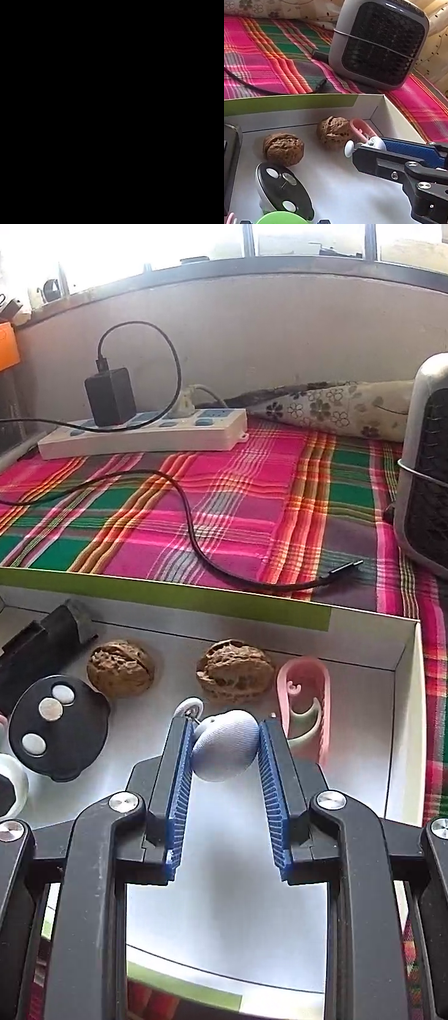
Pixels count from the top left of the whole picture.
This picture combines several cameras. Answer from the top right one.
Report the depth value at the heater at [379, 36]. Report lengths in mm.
~290mm
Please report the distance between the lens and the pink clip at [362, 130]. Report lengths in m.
~0.226m
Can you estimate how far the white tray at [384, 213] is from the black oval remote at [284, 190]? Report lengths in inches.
~3.5in
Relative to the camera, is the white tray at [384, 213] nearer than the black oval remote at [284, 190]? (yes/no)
No
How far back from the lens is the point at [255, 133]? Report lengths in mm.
~185mm
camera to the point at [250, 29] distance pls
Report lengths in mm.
~370mm
